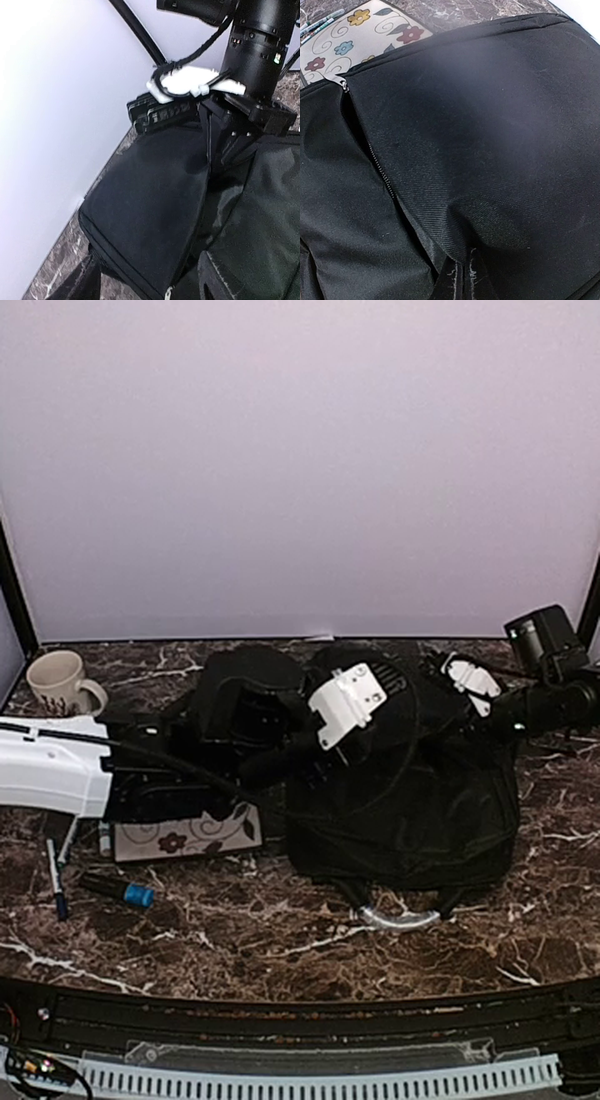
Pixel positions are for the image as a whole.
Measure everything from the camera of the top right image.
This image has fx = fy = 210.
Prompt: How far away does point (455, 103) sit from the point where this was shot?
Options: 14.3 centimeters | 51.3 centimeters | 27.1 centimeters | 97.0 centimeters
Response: 14.3 centimeters

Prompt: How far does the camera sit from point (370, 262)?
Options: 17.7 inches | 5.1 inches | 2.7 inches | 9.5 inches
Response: 5.1 inches

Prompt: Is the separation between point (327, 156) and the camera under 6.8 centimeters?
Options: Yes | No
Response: No

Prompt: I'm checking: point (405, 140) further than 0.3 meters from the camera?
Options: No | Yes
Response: No

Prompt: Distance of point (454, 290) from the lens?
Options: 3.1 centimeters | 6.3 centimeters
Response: 6.3 centimeters

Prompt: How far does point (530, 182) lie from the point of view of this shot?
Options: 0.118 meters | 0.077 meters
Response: 0.118 meters

